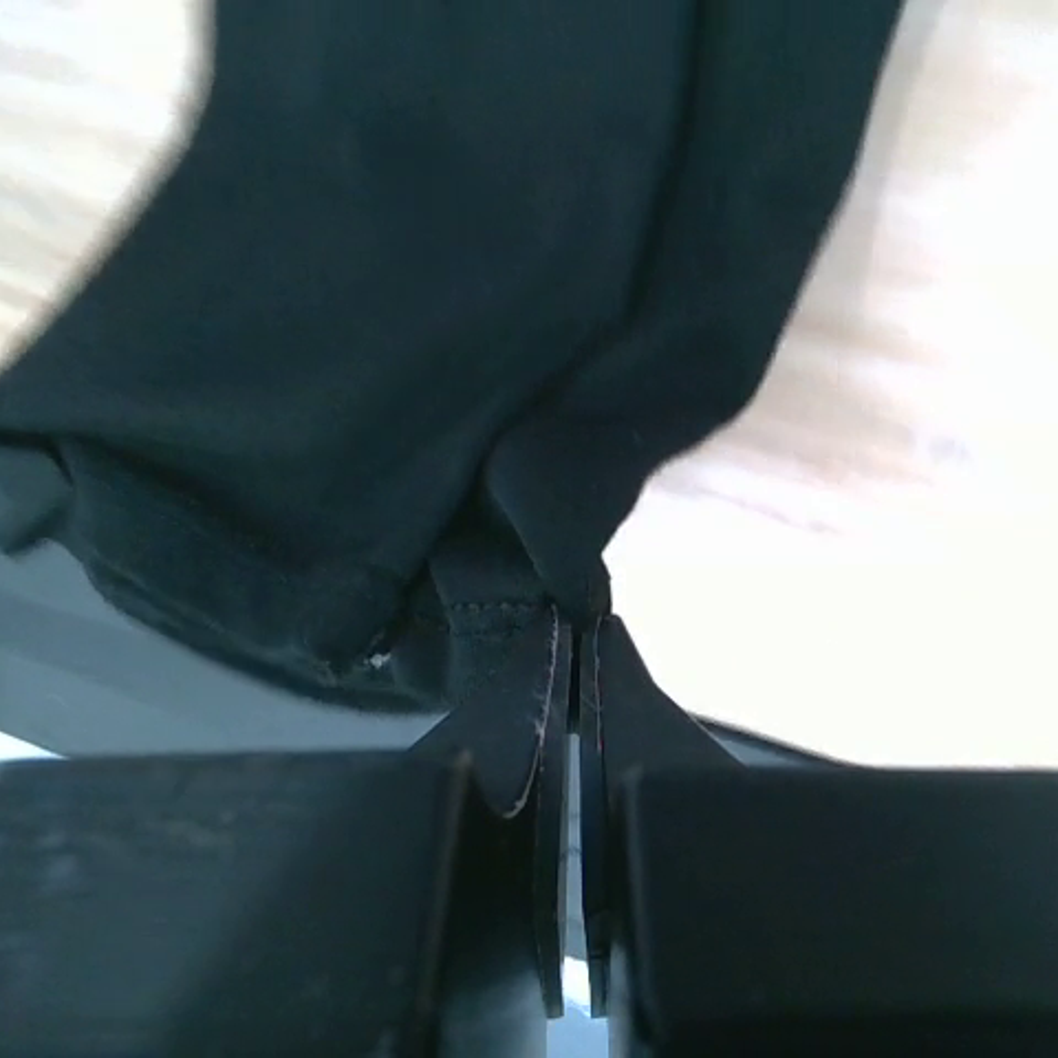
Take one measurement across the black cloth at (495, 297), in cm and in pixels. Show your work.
True size ≈ 14.0 cm
Opposite edges: (201, 119), (712, 428)
Apparent size = √((712 - 201)² + (428 - 119)²) = 597 px
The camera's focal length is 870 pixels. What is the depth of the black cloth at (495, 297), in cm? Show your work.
Distance from the camera = focal length × true size / apparent size = 870 × 14.0 / 597 = 20.4 cm
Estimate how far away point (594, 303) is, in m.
0.188
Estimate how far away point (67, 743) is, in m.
0.303
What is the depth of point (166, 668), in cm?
27.5
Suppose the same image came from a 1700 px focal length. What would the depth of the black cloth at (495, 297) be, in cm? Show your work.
Distance from the camera = focal length × true size / apparent size = 1700 × 14.0 / 597 = 39.9 cm
